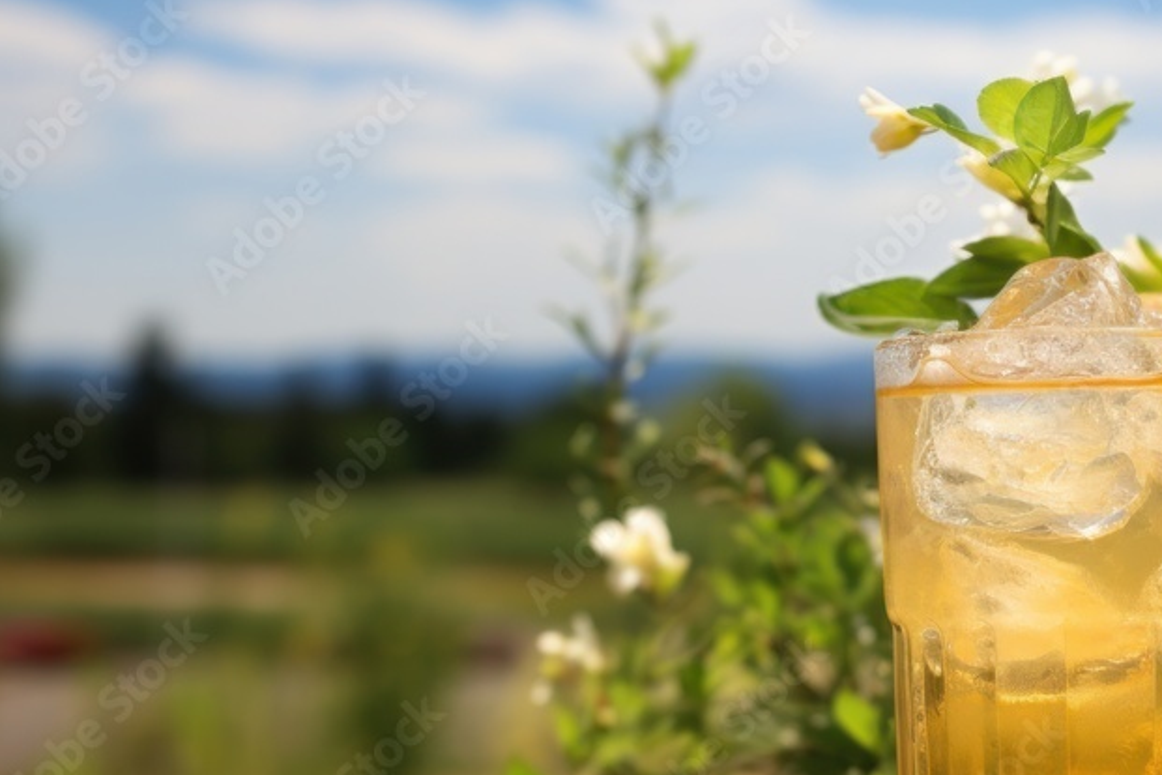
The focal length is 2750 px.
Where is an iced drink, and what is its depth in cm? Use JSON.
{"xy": [1138, 686], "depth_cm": 47.3}
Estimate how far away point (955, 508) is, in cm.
48.6
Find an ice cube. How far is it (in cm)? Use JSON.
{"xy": [1026, 461], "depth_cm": 47.8}
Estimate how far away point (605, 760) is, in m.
0.641
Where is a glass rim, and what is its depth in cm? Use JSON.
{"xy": [1065, 354], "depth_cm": 46.6}
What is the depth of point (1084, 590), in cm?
47.7
